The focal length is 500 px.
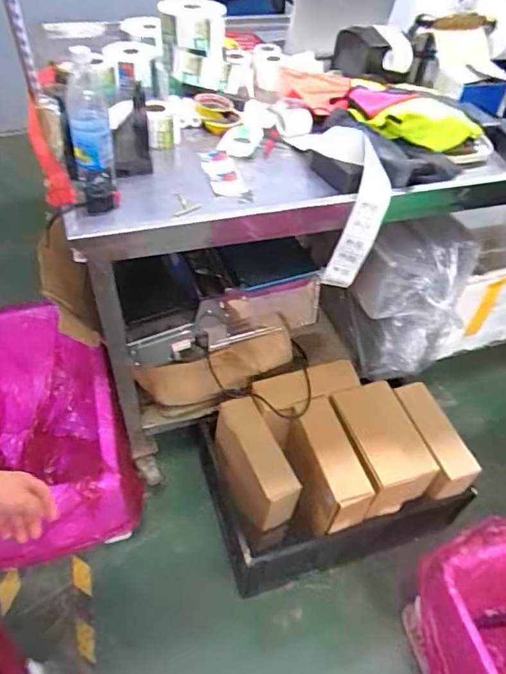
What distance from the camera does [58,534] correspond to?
1.116 metres

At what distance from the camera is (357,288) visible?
114.1 centimetres

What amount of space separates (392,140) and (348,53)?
1.374ft

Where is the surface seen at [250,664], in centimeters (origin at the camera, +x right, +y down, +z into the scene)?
(-0.7, 78.9, 121.6)

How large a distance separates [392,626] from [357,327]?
76.6 centimetres

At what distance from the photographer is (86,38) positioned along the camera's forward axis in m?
1.449

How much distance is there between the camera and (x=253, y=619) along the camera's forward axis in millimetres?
1257

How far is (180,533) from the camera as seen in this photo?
1.288 m

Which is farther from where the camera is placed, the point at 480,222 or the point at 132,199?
the point at 480,222

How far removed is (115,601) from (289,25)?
5.577 feet

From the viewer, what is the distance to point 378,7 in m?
1.380

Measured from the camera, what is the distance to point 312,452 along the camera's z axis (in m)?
1.113

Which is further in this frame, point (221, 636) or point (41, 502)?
point (221, 636)

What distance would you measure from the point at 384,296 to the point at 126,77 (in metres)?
0.817

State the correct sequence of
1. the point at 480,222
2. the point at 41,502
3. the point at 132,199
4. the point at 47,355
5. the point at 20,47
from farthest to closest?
the point at 480,222 > the point at 47,355 > the point at 20,47 > the point at 132,199 > the point at 41,502

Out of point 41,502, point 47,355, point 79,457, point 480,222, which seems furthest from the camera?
point 480,222

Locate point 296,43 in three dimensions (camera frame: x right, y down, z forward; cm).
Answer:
(13.5, -89.9, 154.6)

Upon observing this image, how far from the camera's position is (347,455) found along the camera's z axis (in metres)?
1.105

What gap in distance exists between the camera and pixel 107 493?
1.097 meters

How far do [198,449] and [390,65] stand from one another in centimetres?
114.5

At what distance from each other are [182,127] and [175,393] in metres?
0.615

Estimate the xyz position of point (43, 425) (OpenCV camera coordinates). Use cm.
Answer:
(-59.3, 25.2, 143.1)
